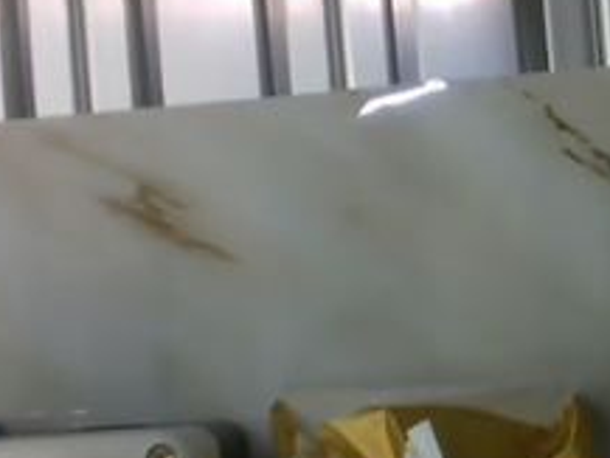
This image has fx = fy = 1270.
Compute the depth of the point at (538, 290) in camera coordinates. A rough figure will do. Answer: Roughly 37 cm from the viewpoint.
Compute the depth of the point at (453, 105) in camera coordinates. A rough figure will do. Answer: Roughly 38 cm from the viewpoint.
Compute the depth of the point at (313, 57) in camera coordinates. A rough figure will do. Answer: Roughly 40 cm from the viewpoint.
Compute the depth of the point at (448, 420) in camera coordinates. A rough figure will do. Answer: Roughly 33 cm from the viewpoint.
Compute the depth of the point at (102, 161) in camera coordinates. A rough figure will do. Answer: Roughly 40 cm from the viewpoint.
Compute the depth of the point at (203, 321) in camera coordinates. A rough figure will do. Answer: Roughly 39 cm from the viewpoint.
